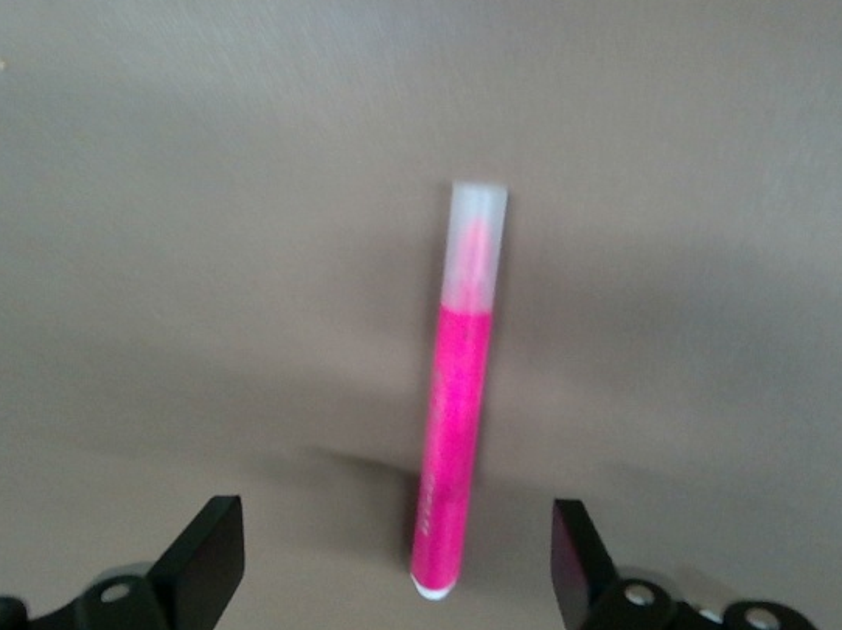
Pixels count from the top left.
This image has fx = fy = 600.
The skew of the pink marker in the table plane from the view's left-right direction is 85 degrees.
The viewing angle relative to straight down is 15 degrees.
